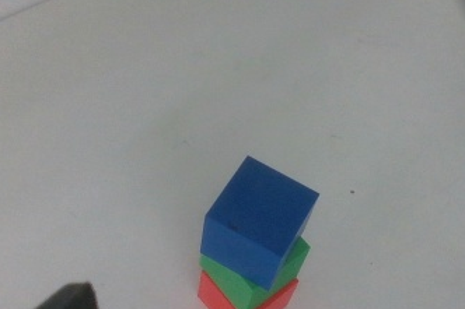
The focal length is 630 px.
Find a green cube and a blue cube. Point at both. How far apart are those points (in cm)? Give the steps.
Green cube: at (244, 292), depth ≈ 40.1 cm
Blue cube: at (259, 211), depth ≈ 36.9 cm
Offset across the image ≈ 5.5 cm
Depth offset = 40.1 − 36.9 = 3.2 cm
Straight-line distance = √(offset across the image² + depth offset²) = √(5.5² + 3.2²) = 6.4 cm
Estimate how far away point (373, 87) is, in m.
0.658
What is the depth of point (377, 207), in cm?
56.7
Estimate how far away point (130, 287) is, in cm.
50.0
